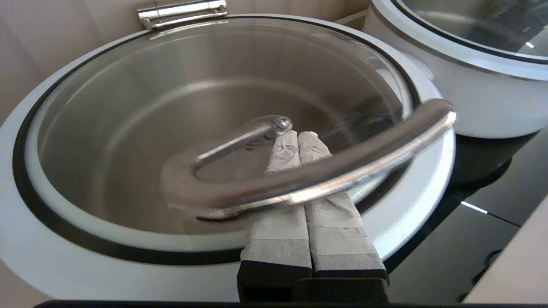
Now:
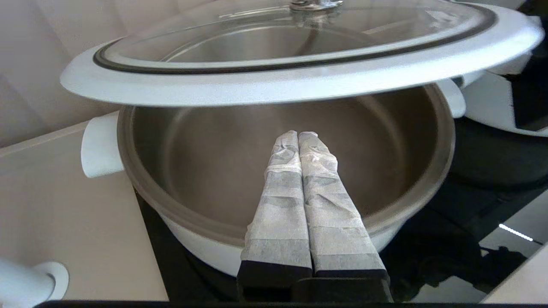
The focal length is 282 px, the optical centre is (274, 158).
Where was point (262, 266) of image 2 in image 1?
on the gripper
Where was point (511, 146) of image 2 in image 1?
[467, 146]
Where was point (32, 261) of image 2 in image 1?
out of view
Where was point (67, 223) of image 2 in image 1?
out of view
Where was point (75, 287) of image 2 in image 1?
out of view
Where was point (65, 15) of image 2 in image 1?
out of view
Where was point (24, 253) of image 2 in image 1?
out of view
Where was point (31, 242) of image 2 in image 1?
out of view
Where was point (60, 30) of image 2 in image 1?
out of view
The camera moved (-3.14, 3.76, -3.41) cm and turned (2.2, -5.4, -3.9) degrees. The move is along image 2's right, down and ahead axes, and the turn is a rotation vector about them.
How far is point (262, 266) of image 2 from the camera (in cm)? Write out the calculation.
In image 1: it moves with the camera, so can't triangulate
Depth by eye ≈ 7.4 cm
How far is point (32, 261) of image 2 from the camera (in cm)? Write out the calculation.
In image 1: out of view, so can't triangulate
Depth by eye ≈ 29.3 cm
